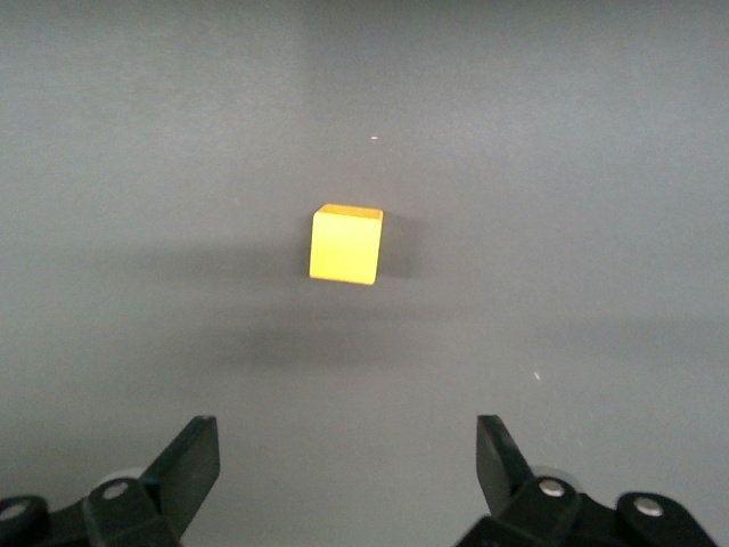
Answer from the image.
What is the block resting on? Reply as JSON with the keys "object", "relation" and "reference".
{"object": "block", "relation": "on", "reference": "flat surface"}
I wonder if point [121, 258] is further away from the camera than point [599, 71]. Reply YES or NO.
YES.
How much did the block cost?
Can't tell from the photo.
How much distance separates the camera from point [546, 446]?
From the look of it, point [546, 446] is 0.427 m from the camera.
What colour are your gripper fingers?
Your gripper fingers are black.
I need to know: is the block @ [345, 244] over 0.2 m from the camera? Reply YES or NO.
YES.
